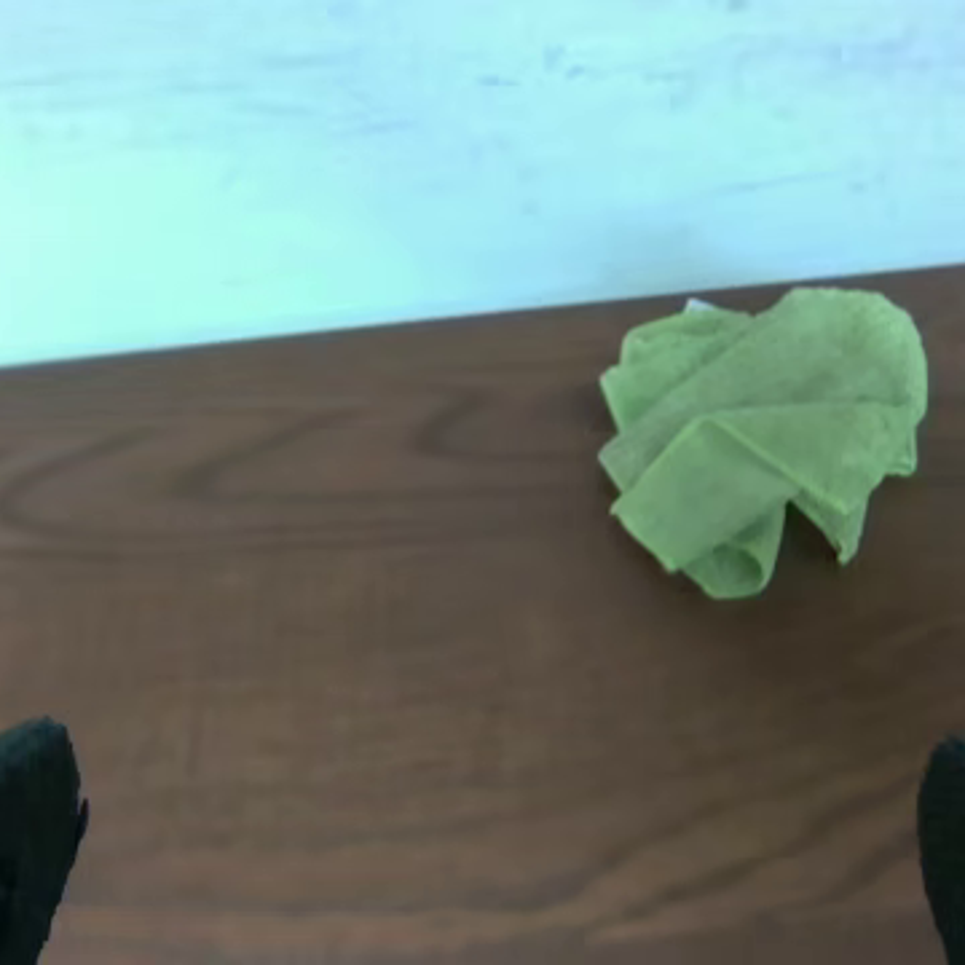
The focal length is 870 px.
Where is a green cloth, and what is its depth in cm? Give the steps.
Location: (770, 403)
Edges: (608, 469), (920, 419)
Span in pixels = √((920 - 608)² + (469 - 419)²) = 316 px
Actual span ≈ 15.6 cm
Depth = focal length × actual span / span in pixels = 870 × 15.6 / 316 = 42.9 cm
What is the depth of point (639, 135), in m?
0.481
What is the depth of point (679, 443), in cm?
44.2
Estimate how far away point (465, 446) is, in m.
0.483
